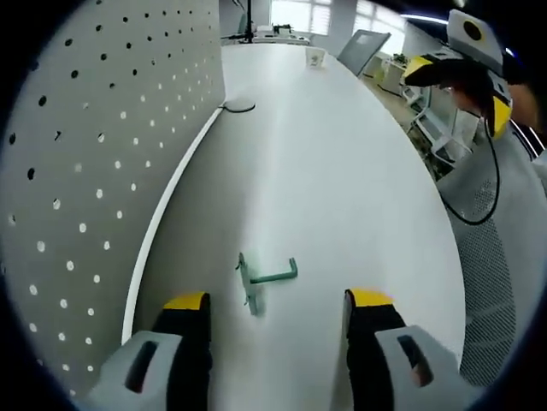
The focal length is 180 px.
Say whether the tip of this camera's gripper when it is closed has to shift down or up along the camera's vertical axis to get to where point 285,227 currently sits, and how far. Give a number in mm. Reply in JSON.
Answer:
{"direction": "up", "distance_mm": 35}

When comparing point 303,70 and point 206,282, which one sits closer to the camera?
point 206,282

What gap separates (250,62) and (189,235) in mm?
693

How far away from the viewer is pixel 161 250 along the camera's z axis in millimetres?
136

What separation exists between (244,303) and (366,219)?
0.435 ft

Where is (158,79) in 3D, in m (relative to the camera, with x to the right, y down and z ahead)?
(-0.104, -0.115, 0.103)

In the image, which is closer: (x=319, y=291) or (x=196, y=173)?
(x=319, y=291)

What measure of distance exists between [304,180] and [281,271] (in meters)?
0.10

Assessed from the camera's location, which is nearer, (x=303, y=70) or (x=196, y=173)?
(x=196, y=173)

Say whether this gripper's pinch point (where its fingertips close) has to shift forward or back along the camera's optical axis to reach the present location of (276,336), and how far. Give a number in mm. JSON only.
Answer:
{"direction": "back", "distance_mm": 18}

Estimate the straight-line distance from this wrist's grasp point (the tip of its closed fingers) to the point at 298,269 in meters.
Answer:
0.02

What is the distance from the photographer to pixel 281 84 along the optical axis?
0.35m

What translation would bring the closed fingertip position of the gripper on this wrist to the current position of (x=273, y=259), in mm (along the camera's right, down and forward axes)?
(0, -12, 15)

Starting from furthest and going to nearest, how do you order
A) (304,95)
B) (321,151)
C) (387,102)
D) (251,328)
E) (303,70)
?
(387,102) > (303,70) > (304,95) > (321,151) > (251,328)

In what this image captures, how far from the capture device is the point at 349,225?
15.7 cm

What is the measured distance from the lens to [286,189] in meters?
0.18

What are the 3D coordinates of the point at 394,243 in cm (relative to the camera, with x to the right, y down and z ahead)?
(11.6, 3.3, 14.8)

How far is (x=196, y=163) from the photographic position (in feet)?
0.64

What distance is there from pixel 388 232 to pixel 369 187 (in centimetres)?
5.6

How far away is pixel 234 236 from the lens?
148mm

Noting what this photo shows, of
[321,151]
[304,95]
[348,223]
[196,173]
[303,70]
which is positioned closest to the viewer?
[348,223]

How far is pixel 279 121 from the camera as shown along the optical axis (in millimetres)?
248

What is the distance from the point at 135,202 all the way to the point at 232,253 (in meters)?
0.09

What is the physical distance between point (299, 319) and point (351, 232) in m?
0.09

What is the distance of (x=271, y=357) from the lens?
9.7cm

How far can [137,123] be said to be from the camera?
9.9 centimetres

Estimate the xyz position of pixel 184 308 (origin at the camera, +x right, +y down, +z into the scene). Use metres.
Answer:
(-0.052, 0.055, 0.081)
